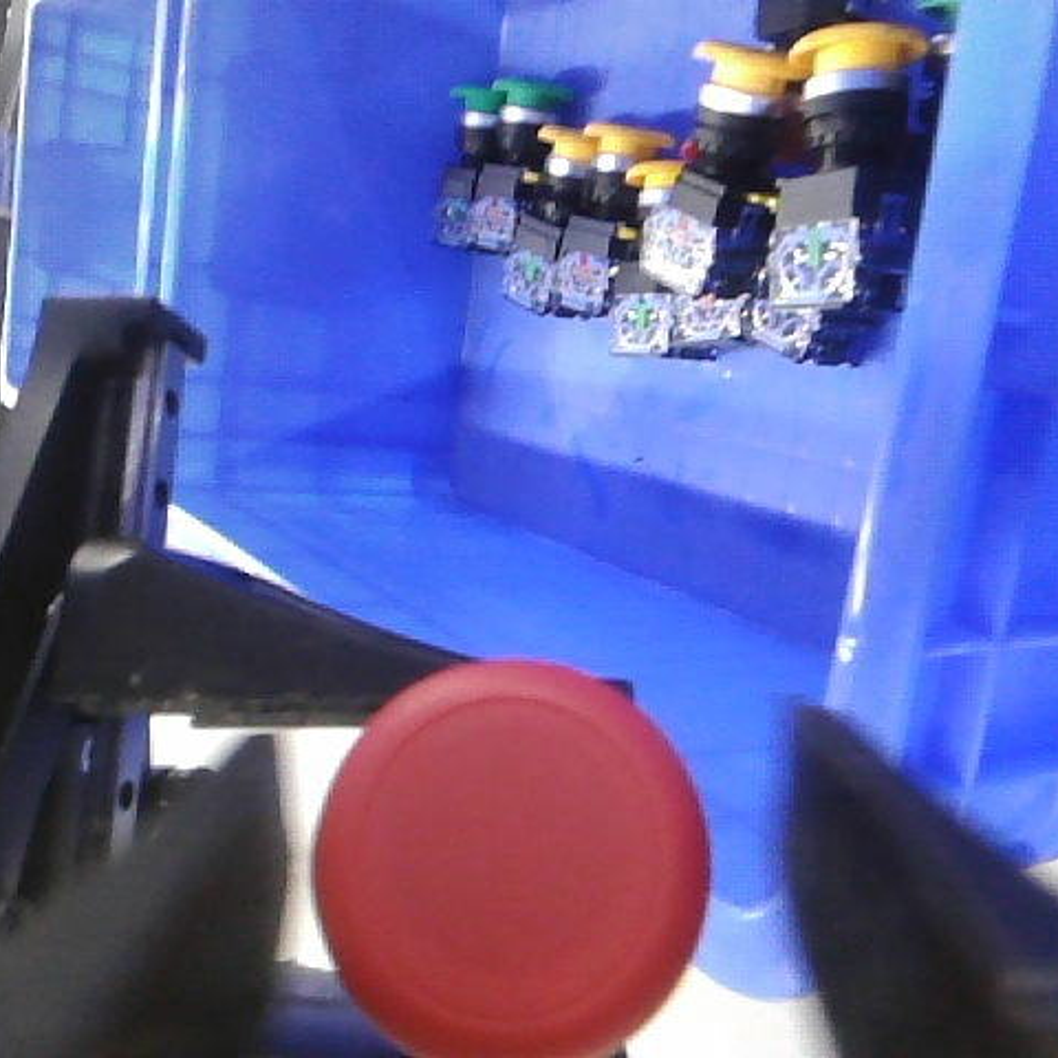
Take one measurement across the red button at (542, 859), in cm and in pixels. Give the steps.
Actual size ≈ 3.7 cm
Opposite edges: (316, 859), (708, 859)
Apparent size = 708 - 316 = 392 px
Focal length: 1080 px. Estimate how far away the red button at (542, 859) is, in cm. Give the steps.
Distance = focal length × actual size / apparent size = 1080 × 3.7 / 392 = 10.2 cm
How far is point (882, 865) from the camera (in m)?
0.090
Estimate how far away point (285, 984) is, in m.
0.178
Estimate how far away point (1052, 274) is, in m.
0.169
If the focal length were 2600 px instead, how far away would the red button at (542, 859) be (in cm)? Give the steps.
Distance = focal length × actual size / apparent size = 2600 × 3.7 / 392 = 24.5 cm
